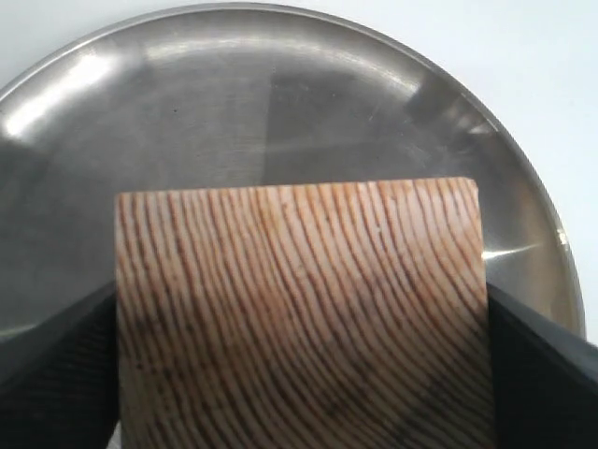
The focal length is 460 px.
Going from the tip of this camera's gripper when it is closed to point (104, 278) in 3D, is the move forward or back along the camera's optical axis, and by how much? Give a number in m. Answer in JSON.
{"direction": "forward", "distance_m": 0.063}

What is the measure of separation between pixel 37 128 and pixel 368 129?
0.466ft

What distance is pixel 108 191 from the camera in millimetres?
194

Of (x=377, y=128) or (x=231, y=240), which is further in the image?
(x=377, y=128)

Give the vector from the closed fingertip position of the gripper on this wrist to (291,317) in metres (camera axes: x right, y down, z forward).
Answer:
(-0.003, -0.012, -0.029)

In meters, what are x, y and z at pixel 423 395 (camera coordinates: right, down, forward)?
(0.017, 0.026, 0.064)

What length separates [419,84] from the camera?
0.21m

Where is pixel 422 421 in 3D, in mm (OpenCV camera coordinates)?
(15, 26, 55)

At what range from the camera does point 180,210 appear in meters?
0.09

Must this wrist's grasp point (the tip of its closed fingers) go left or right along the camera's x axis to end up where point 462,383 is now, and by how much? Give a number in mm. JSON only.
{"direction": "right", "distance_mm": 31}

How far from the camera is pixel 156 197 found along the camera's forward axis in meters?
0.09

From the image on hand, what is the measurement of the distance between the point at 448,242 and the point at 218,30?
164 millimetres

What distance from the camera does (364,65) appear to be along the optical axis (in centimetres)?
21.7

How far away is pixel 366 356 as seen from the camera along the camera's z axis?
0.08 m

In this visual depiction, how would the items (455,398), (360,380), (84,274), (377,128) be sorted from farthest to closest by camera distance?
(377,128) > (84,274) > (455,398) > (360,380)

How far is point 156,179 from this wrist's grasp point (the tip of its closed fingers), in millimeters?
108

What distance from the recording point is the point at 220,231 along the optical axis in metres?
0.09

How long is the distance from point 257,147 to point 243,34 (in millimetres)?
56

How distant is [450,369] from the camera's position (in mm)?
91

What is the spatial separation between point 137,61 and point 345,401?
7.47 inches

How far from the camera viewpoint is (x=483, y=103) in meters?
0.22

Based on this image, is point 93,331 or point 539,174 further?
point 539,174

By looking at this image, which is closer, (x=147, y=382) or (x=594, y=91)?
(x=147, y=382)

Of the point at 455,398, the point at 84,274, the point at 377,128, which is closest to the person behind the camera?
the point at 455,398

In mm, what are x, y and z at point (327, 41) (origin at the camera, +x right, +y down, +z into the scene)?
(14, -78, 218)

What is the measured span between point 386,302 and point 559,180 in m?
0.16

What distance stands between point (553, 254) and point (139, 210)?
0.558 ft
